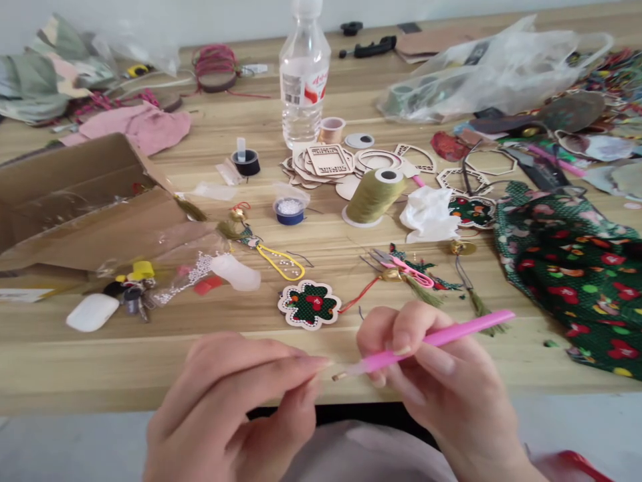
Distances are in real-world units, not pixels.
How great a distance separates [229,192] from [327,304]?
0.295m

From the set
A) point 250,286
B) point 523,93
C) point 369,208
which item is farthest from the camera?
point 523,93

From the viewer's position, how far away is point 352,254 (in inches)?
12.71

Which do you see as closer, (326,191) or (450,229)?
(450,229)

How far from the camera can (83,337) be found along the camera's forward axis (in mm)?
208

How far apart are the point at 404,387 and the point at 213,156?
0.500 meters

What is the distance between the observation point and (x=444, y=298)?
30.9 centimetres

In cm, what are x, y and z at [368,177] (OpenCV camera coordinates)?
(5.3, -9.9, 26.3)

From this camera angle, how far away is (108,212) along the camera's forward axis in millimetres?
159

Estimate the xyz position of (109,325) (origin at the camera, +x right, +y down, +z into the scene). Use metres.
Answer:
(-0.287, 0.153, 0.233)

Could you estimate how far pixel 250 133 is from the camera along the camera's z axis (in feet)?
1.421

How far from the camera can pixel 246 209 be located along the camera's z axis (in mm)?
342

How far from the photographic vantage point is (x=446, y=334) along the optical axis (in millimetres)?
136

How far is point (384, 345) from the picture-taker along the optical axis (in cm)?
12.1

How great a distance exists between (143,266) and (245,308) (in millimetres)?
174

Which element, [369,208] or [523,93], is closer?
[369,208]

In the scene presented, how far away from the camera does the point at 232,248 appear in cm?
30.4

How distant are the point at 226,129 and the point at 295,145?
20.1cm

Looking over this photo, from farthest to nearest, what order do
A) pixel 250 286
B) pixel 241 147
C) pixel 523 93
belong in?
pixel 523 93
pixel 241 147
pixel 250 286

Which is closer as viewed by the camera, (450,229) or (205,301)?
(205,301)

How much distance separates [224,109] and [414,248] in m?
0.578

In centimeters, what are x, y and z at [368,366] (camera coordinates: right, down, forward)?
(2.3, 8.5, 11.3)

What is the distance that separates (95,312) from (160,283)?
0.299ft
